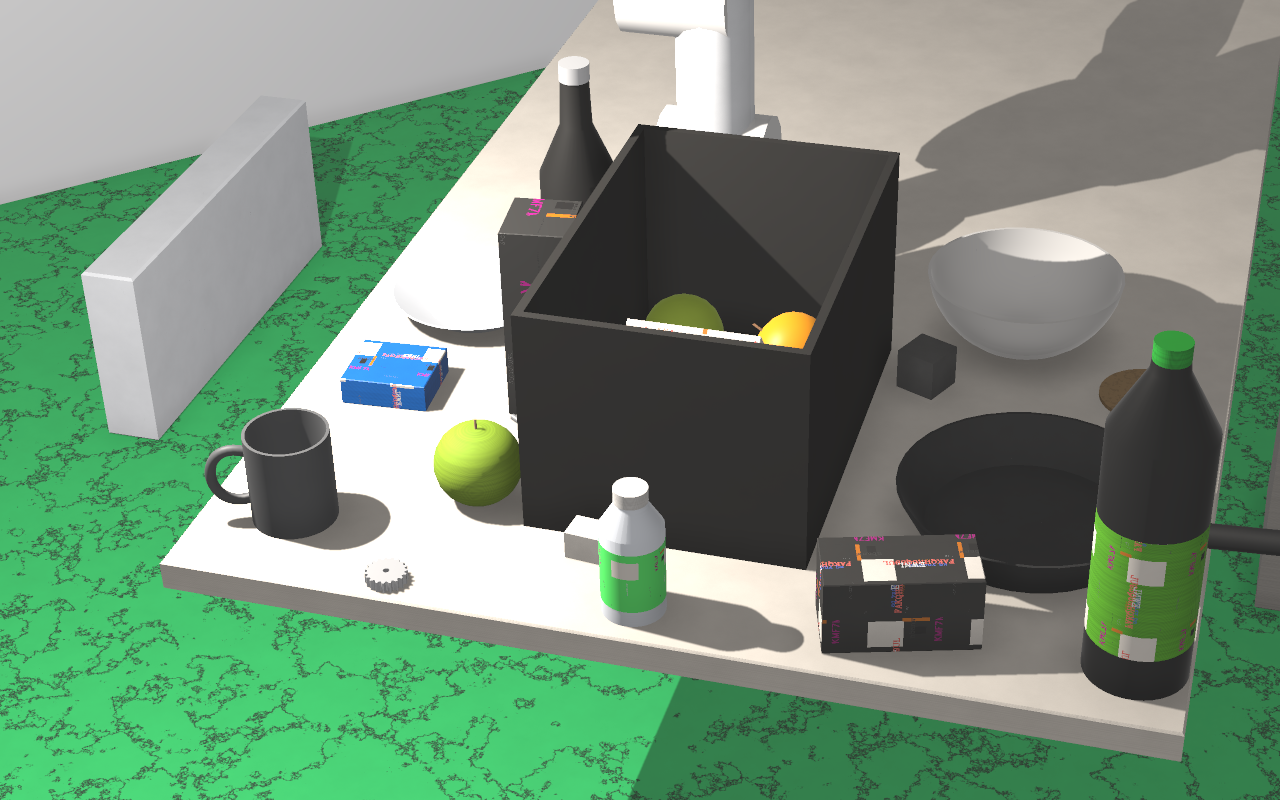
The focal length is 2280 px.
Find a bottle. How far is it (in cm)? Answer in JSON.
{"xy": [632, 556], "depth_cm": 188.1}
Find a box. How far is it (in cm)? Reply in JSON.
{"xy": [900, 593], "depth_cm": 185.2}
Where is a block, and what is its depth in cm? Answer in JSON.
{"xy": [582, 540], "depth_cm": 198.7}
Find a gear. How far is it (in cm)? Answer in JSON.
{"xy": [386, 575], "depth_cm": 197.3}
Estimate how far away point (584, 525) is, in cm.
199.9
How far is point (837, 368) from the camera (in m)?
1.997
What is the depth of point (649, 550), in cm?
188.3
